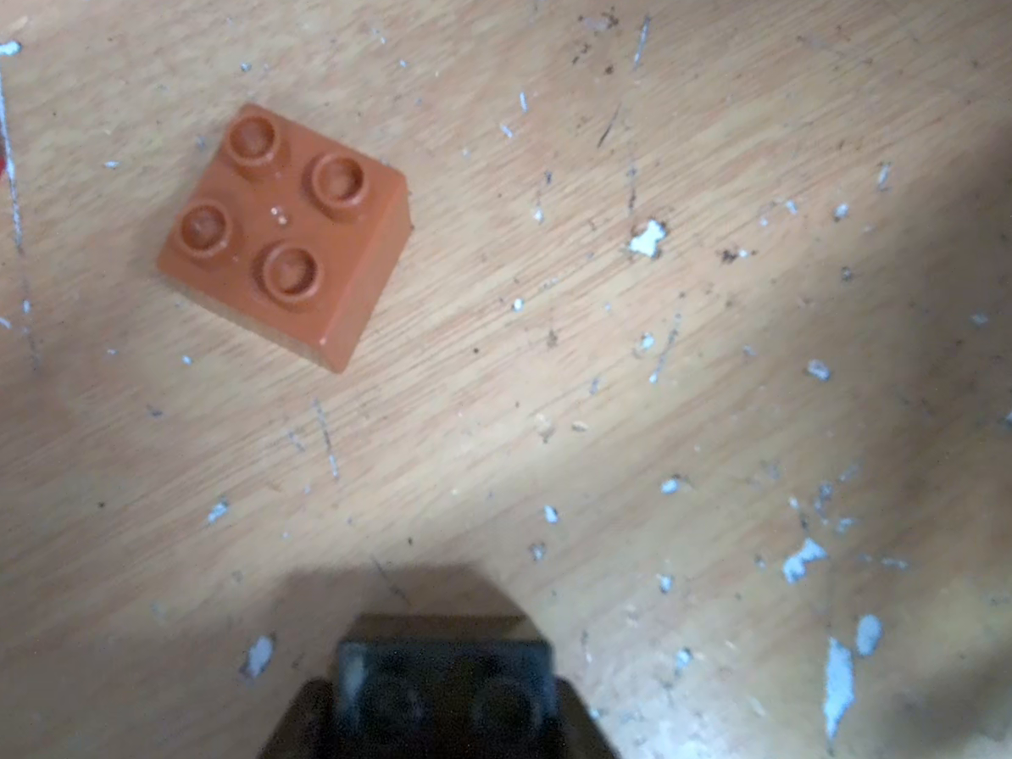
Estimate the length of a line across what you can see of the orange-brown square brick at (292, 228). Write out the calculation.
Actual span: about 3.1 cm
Opposite edges: (244, 326), (336, 142)
Apparent span = sqrt((336 - 244)^2 + (326 - 142)^2) = 206 px
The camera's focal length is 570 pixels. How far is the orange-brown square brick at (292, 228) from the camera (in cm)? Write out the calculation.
Distance from the camera = focal length * actual span / apparent span = 570 * 3.1 / 206 = 8.6 cm
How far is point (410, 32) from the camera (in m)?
0.12
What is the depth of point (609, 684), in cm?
9.7
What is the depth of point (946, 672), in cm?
9.8
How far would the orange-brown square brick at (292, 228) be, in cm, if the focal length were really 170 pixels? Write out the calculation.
Distance from the camera = focal length * actual span / apparent span = 170 * 3.1 / 206 = 2.6 cm
